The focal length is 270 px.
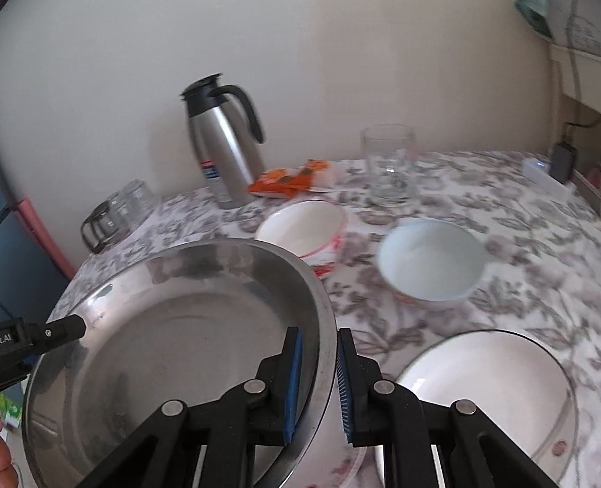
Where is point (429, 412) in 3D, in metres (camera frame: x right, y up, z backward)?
(0.038, -0.049, -0.061)

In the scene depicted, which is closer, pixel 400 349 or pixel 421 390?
pixel 421 390

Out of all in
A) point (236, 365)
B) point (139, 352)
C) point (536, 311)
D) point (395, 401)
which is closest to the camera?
point (395, 401)

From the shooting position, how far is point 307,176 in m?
0.477

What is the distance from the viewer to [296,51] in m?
0.464

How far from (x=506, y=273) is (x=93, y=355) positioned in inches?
17.31

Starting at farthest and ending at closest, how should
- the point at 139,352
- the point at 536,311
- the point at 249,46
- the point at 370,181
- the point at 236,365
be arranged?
the point at 249,46 → the point at 370,181 → the point at 536,311 → the point at 139,352 → the point at 236,365

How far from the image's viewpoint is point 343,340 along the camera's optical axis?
10.1cm

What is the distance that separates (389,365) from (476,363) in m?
0.085

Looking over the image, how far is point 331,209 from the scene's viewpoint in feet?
1.135

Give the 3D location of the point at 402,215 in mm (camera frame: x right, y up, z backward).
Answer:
(149, 44, -377)

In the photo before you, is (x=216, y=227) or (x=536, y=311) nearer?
(x=536, y=311)

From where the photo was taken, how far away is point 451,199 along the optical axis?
1.225 feet

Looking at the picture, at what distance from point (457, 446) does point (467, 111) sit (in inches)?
24.63

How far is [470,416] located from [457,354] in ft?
0.570

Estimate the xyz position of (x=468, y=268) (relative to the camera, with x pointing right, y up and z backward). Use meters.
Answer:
(0.173, -0.022, -0.238)

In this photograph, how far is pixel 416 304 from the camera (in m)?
0.224

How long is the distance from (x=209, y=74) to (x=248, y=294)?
0.581 m

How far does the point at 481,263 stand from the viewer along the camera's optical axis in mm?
222

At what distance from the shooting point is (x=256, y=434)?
0.198 ft

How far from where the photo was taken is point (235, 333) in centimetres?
16.8

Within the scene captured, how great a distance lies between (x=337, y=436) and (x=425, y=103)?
0.598 m

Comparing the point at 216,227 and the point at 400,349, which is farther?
the point at 216,227
